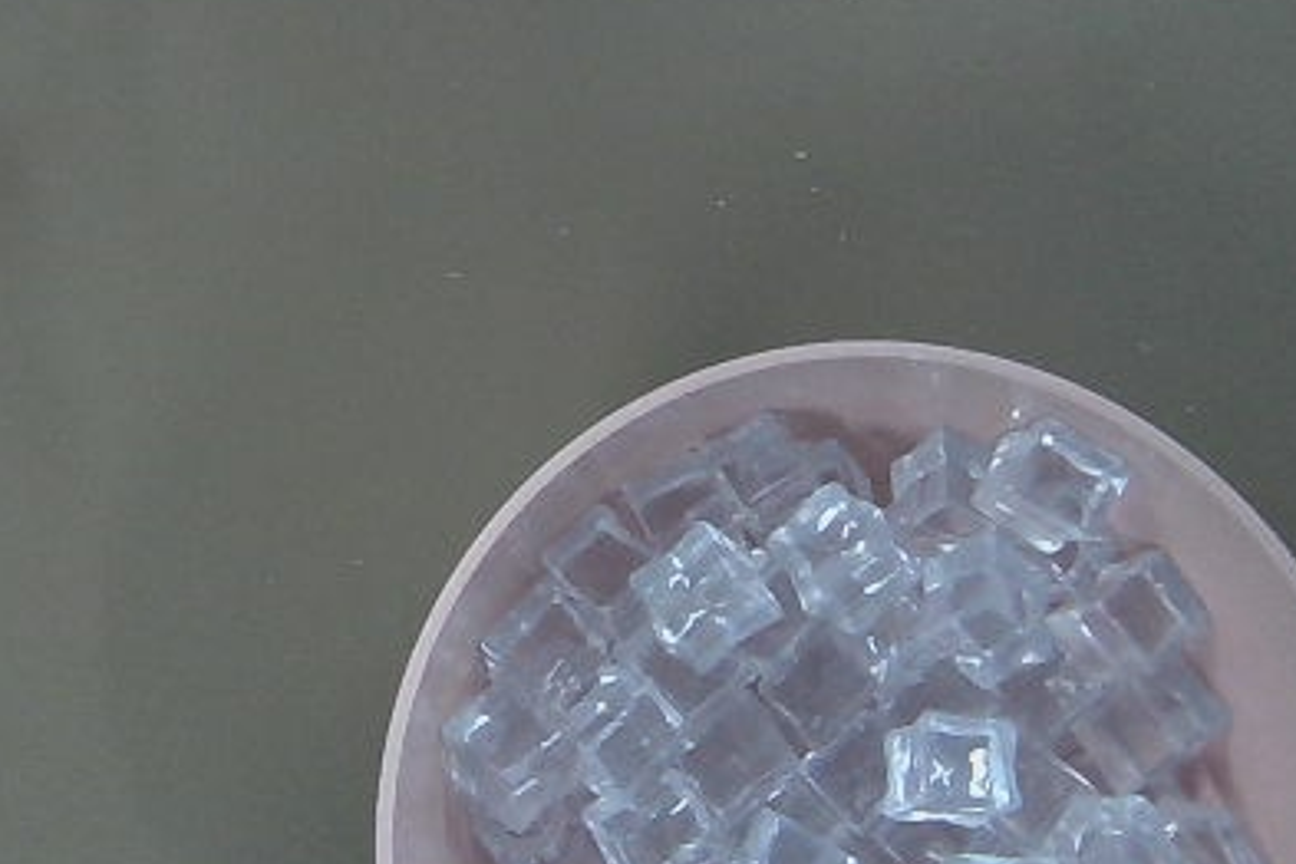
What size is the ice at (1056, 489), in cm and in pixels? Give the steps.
Real span ~ 2.6 cm
Endpoints: (995, 453), (1105, 519)
Span in pixels = sqrt((1105 - 995)**2 + (519 - 453)**2) = 128 px
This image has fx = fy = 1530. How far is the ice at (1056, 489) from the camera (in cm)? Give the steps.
Distance from the camera = focal length * real span / span in pixels = 1530 * 2.6 / 128 = 31.1 cm
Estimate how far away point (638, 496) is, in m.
0.344
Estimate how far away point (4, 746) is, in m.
0.404
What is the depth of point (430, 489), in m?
0.407
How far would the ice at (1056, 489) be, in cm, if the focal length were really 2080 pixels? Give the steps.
Distance from the camera = focal length * real span / span in pixels = 2080 * 2.6 / 128 = 42.2 cm
